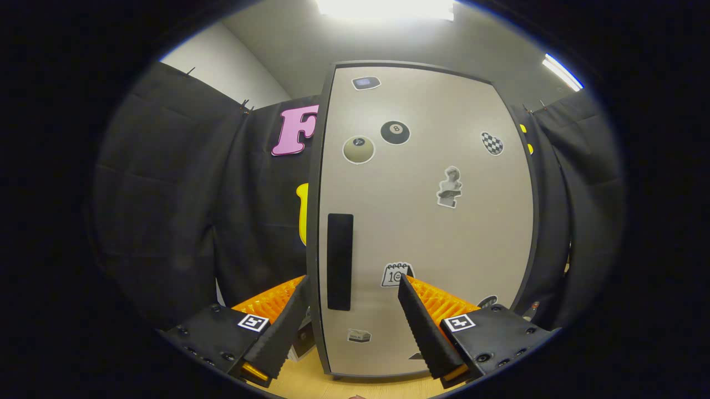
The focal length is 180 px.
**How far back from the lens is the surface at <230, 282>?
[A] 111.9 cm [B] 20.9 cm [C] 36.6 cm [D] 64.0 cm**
[D]

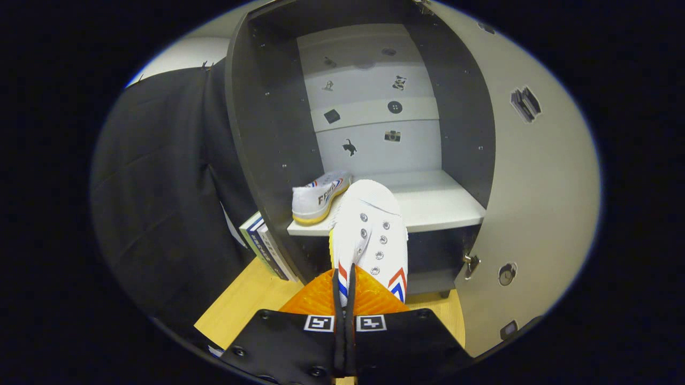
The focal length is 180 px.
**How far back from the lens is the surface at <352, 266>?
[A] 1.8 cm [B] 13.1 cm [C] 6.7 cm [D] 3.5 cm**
[B]

